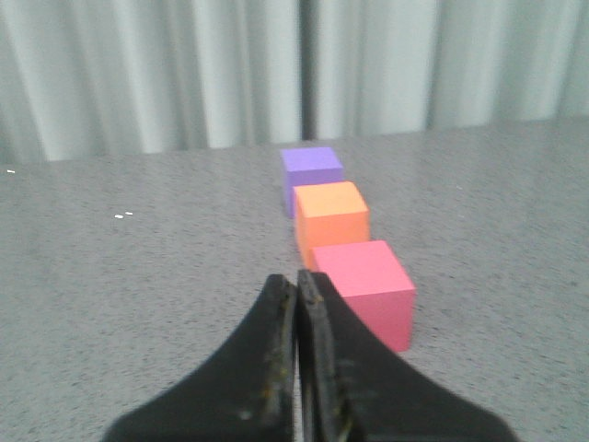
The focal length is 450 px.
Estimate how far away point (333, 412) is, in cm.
6.6
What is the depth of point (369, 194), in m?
0.552
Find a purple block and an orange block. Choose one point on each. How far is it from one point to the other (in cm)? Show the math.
Purple block: at (307, 165), depth ≈ 48.9 cm
Orange block: at (332, 216), depth ≈ 39.6 cm
Difference in the image plane ≈ 5.6 cm
Depth difference = 48.9 - 39.6 = 9.3 cm
Distance = sqrt(difference in the image plane^2 + depth difference^2) = sqrt(5.6^2 + 9.3^2) = 10.9 cm
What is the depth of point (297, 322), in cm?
11.1
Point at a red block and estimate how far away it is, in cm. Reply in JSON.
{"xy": [366, 273], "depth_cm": 32.5}
